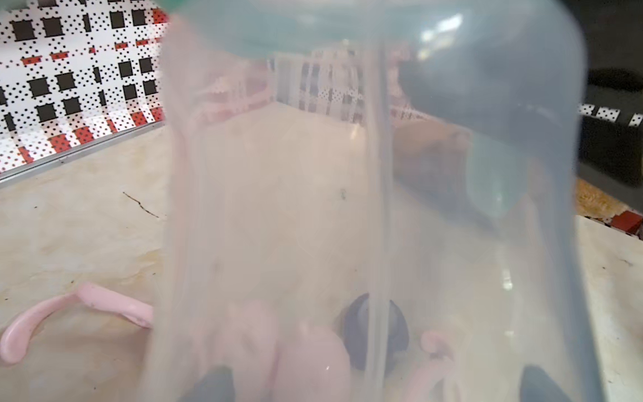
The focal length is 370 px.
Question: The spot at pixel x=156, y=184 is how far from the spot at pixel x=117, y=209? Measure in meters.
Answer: 0.057

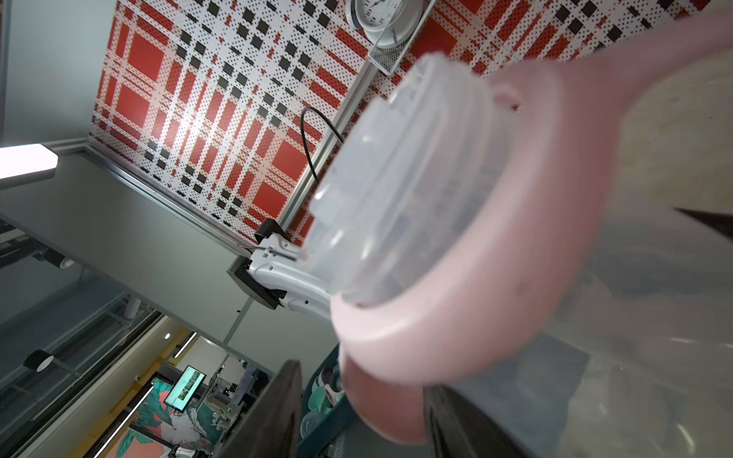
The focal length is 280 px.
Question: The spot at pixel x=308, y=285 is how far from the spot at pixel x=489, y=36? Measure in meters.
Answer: 0.564

